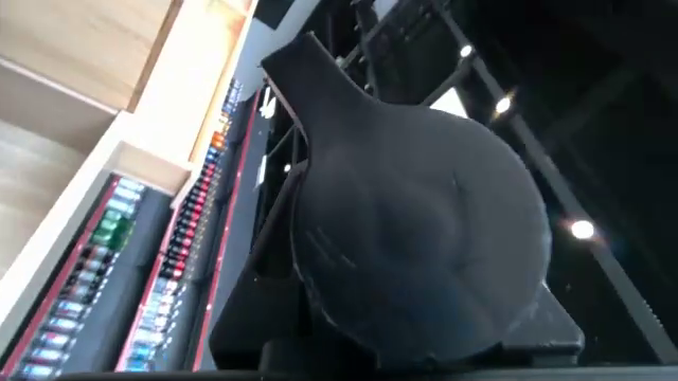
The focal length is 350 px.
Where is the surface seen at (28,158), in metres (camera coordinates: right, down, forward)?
(-0.645, -0.065, 0.709)

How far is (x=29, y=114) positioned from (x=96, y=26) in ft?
0.879

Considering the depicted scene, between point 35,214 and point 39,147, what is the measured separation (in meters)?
0.177

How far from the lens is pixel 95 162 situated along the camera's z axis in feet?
2.048

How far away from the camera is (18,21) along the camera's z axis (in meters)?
0.602

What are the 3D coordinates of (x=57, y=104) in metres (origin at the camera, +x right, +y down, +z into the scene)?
(-0.577, -0.176, 0.702)

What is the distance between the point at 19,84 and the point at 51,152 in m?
0.150

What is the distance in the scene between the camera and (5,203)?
63.2 cm

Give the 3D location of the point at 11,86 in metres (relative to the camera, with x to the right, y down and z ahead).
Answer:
(-0.639, -0.202, 0.667)

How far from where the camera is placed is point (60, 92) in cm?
68.6

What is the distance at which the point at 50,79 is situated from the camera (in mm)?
671

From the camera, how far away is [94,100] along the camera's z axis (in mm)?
711

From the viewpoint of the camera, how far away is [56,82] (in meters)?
0.678

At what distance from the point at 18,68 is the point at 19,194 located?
0.791 ft

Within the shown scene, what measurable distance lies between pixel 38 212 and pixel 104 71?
0.989 ft

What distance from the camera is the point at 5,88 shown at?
0.668 m

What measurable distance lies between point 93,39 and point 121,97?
0.121 m

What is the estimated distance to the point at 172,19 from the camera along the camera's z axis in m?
0.615
